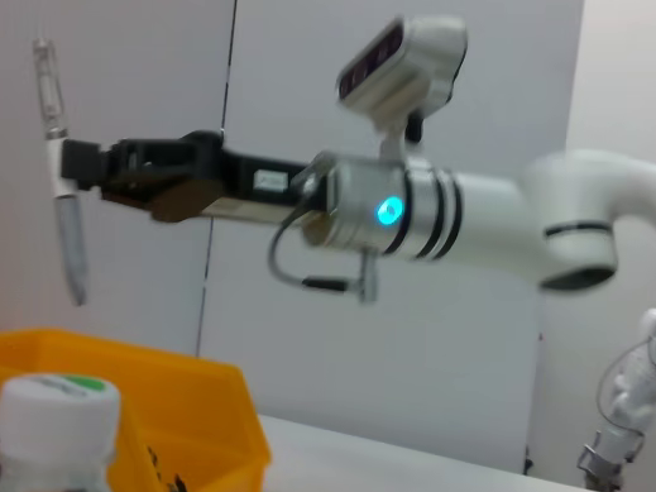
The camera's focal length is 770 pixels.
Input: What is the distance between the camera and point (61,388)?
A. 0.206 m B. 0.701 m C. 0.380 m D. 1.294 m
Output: A
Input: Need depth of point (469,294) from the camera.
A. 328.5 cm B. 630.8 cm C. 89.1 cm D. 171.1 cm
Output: C
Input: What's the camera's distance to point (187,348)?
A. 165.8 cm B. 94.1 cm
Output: B
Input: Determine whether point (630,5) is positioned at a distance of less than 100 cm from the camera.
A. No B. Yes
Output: A
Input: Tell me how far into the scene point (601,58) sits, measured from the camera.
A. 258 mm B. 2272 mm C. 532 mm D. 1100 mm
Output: B
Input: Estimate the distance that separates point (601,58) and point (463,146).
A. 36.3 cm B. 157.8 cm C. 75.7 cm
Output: B
